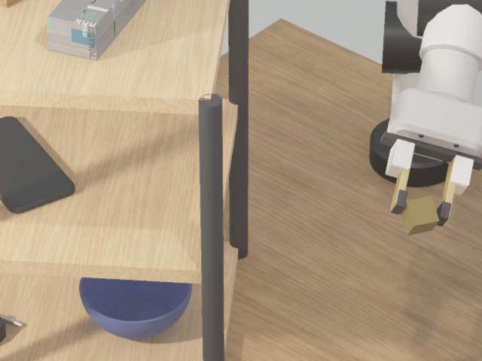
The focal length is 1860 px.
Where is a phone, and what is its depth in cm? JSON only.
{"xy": [28, 171], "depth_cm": 182.9}
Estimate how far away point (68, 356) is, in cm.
191.3
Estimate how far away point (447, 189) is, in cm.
172.0
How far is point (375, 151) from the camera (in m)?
2.167
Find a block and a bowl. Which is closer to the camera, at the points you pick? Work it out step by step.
Block: pixel (419, 215), depth ≈ 170.2 cm
Bowl: pixel (134, 304), depth ≈ 197.0 cm
Comparison: 170.2 < 197.0
Closer: block
